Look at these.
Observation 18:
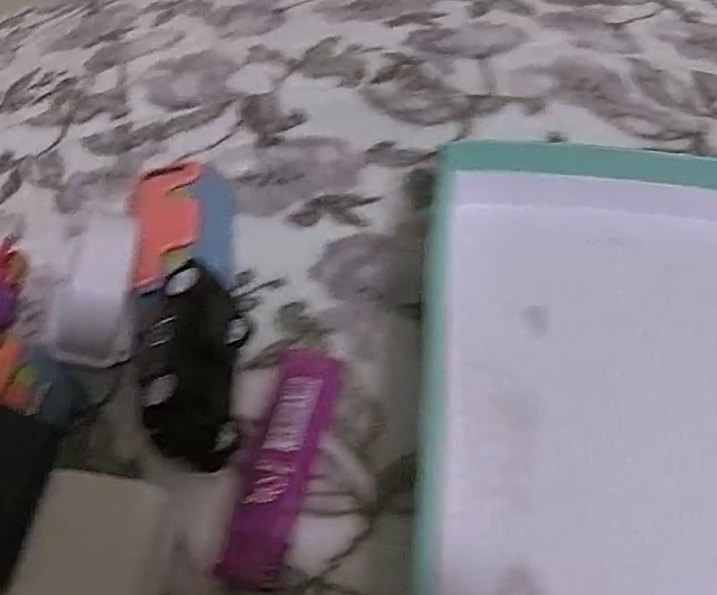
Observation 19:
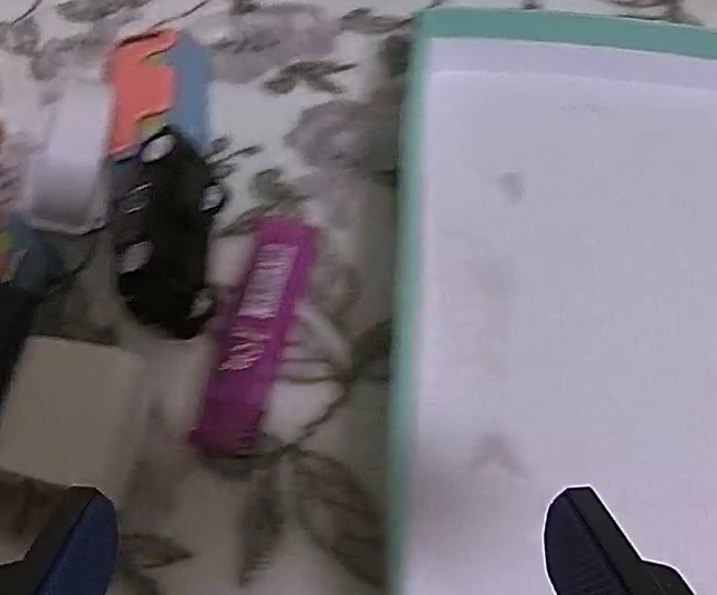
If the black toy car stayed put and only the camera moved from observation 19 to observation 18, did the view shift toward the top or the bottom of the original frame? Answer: The top
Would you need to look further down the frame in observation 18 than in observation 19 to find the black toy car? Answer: Yes
